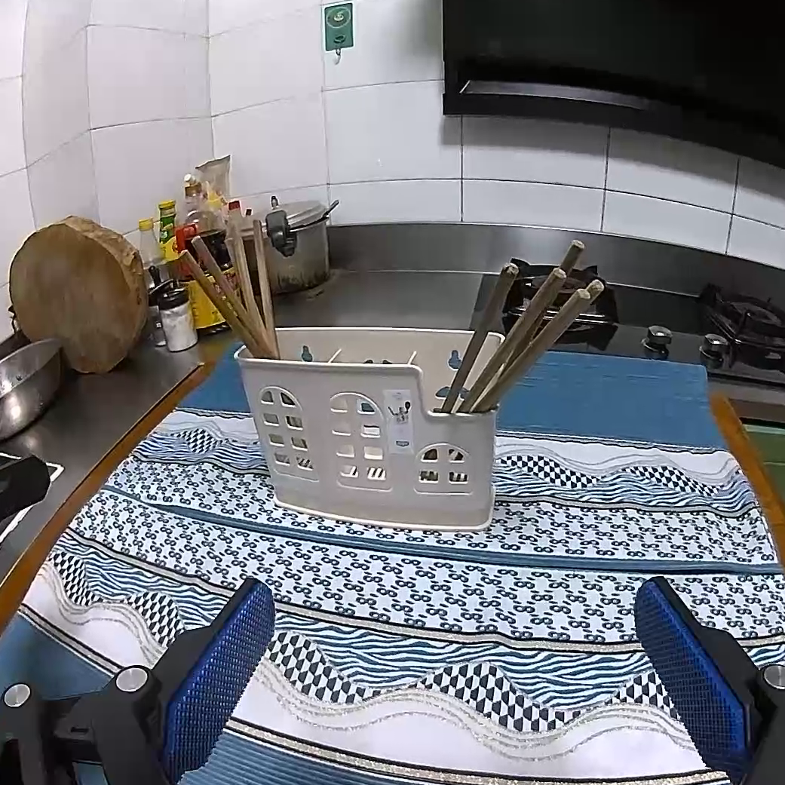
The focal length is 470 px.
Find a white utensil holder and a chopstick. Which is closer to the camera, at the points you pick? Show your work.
White utensil holder: pixel (358, 443), depth ≈ 32.6 cm
Chopstick: pixel (584, 296), depth ≈ 21.0 cm
Compare the depths: 21.0 < 32.6
Answer: chopstick
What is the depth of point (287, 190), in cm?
97.3
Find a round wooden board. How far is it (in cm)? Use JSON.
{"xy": [77, 286], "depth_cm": 56.8}
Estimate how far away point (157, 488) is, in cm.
39.7
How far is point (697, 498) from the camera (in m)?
0.381
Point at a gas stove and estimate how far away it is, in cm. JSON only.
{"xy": [743, 337], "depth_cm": 73.8}
